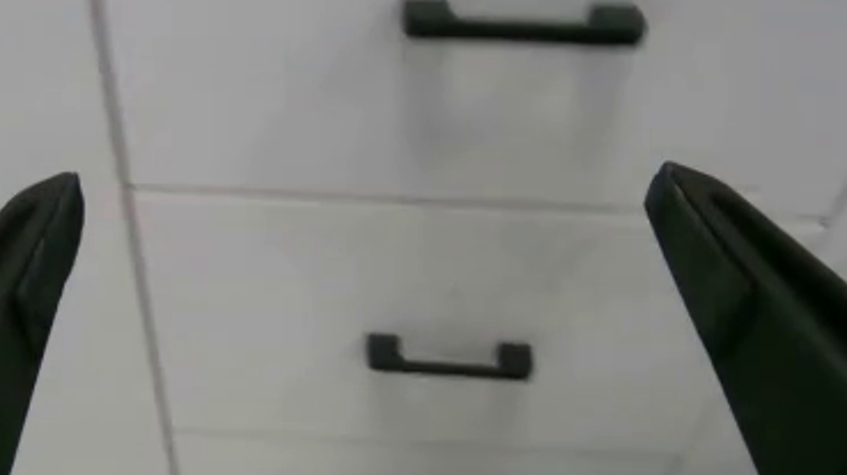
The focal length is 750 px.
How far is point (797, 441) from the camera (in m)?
0.094
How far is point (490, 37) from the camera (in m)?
0.323
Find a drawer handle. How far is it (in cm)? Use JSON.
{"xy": [611, 26], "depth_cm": 32.1}
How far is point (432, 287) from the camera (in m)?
0.435
